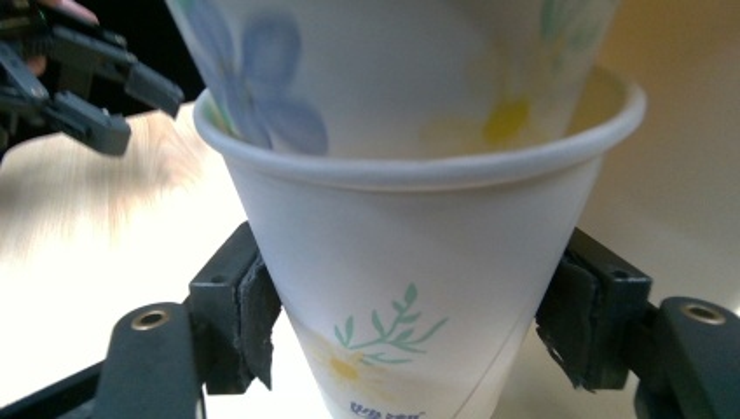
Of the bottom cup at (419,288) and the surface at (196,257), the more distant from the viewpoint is the surface at (196,257).
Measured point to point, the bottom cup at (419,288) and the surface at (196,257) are 0.203m apart.
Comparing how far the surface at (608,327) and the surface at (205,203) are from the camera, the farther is the surface at (205,203).
